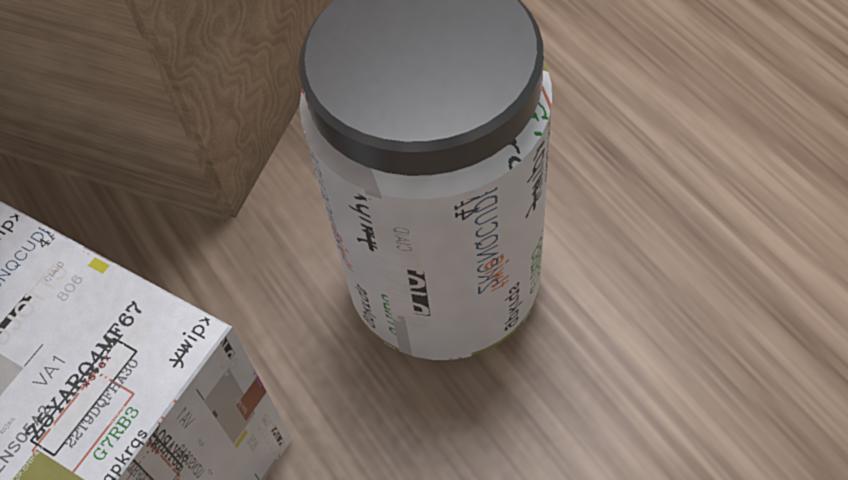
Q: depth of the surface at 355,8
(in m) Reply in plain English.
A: Depth: 0.284m.
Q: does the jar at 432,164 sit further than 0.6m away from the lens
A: no
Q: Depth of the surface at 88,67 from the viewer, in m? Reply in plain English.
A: Depth: 0.344m.
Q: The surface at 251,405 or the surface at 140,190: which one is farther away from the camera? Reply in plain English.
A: I think the surface at 140,190.
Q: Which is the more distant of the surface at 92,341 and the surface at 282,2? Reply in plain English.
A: That's the surface at 282,2.
